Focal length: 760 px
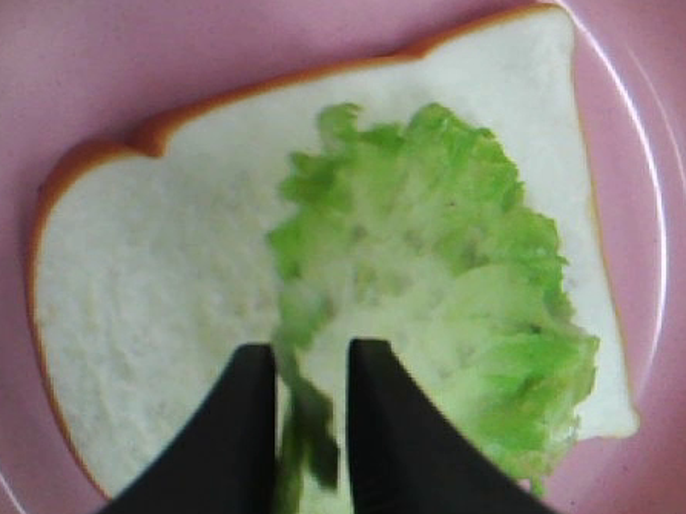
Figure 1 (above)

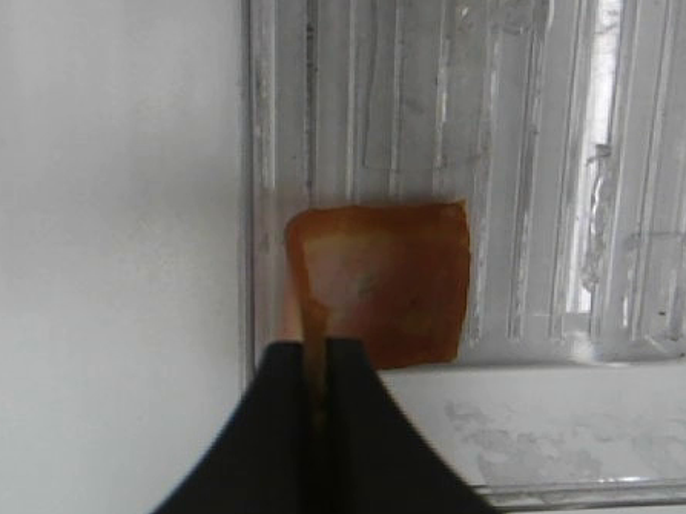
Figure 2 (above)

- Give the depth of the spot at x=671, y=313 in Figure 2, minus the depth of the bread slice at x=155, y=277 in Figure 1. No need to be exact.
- 6 centimetres
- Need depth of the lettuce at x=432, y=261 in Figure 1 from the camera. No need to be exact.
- Roughly 16 centimetres
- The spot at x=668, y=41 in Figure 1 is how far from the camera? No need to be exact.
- Roughly 18 centimetres
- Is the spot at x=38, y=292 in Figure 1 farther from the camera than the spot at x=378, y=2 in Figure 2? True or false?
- False
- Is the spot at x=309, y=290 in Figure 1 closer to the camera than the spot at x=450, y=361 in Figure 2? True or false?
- True
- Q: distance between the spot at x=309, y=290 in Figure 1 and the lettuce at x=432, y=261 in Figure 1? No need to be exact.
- Roughly 3 centimetres
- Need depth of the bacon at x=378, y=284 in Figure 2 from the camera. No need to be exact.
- Roughly 19 centimetres
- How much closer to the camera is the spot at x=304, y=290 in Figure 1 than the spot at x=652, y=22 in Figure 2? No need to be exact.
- 3 centimetres
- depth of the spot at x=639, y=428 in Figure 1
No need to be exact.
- Roughly 21 centimetres
